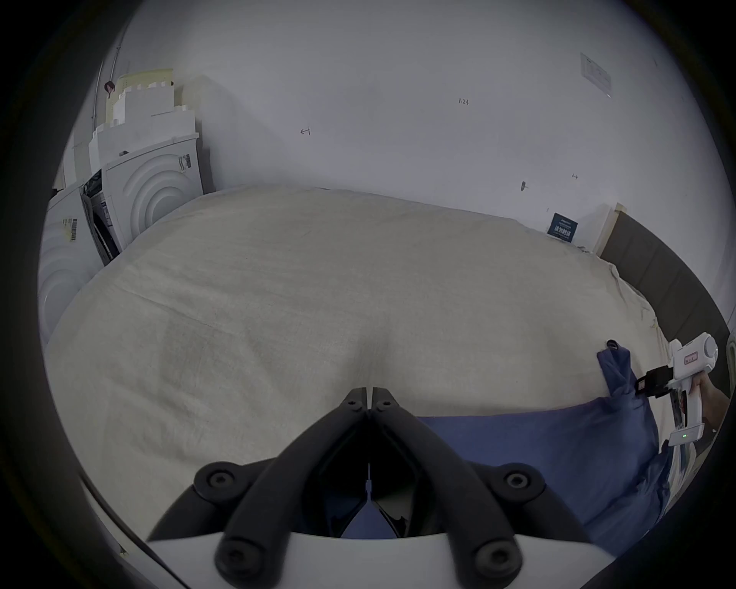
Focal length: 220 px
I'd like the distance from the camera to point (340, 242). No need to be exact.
45 cm
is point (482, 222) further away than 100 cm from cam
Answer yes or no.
no
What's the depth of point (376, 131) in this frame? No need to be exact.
72 cm
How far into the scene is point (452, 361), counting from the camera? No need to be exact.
25 cm
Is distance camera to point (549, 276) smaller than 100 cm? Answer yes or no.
yes
